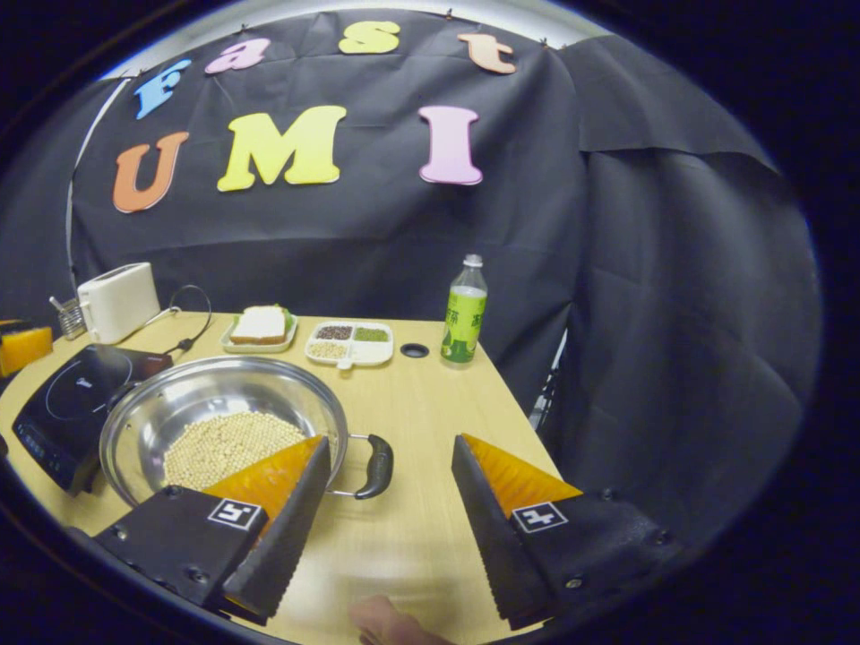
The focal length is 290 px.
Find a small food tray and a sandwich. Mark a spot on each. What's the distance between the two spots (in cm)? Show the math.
Small food tray: at (336, 348), depth ≈ 52.7 cm
Sandwich: at (264, 321), depth ≈ 56.6 cm
Gap in the image plane ≈ 17.4 cm
Depth gap = 56.6 - 52.7 = 3.9 cm
Distance = √(gap in the image plane² + depth gap²) = √(17.4² + 3.9²) = 17.8 cm
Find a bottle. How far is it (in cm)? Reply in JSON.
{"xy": [467, 288], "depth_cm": 43.8}
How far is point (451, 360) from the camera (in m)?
0.49
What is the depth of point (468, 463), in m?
0.11
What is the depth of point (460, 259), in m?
0.77
